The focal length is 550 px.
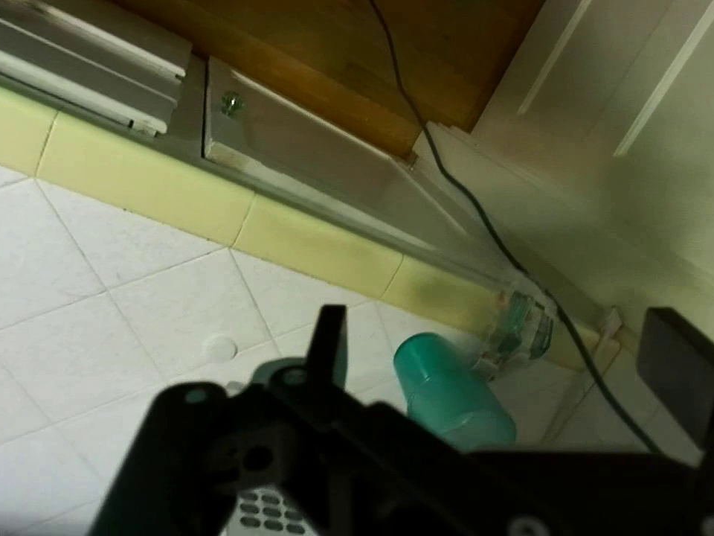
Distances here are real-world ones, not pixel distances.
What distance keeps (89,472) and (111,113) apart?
0.356 metres

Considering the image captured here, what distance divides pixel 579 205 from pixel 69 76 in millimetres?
902

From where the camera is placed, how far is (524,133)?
132.9cm

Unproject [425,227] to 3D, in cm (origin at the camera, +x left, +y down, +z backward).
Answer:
(-9.2, -5.4, -72.5)

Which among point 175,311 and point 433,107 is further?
point 433,107

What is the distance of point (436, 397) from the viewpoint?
494mm

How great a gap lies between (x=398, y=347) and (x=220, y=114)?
1.254 ft

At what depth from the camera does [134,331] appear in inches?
20.12

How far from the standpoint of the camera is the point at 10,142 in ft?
1.374

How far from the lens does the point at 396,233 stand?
62.1 centimetres

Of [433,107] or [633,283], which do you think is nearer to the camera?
[633,283]

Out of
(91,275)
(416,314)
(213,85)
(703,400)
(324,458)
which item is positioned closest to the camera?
(324,458)

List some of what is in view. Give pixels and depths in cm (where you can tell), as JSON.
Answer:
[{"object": "green cup", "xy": [452, 395]}, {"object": "crumpled clear wrapper", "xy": [519, 331]}, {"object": "counter", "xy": [43, 379], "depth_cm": 51.1}]

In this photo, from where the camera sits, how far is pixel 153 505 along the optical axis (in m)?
0.083

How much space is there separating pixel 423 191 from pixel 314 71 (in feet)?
1.633

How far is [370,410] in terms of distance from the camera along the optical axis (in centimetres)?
9.7

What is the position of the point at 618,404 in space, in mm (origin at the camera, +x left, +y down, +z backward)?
(-323, 169, -658)

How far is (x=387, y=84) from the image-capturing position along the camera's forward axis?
142.0 centimetres
